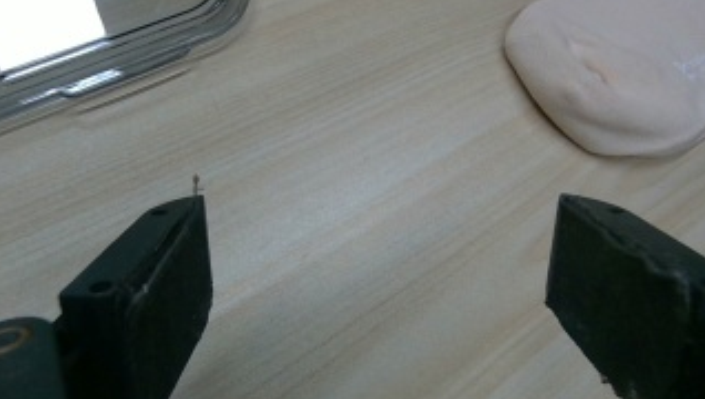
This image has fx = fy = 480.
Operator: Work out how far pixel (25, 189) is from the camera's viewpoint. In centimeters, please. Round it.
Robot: Roughly 13 cm.
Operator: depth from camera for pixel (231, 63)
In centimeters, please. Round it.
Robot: Its depth is about 16 cm.
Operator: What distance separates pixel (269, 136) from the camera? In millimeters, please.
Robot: Maybe 154 mm.
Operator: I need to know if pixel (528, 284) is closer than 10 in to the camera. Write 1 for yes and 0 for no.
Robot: 1
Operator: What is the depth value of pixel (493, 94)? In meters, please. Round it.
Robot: About 0.18 m from the camera.
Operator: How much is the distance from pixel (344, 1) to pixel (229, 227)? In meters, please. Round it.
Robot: I'd say 0.11 m.
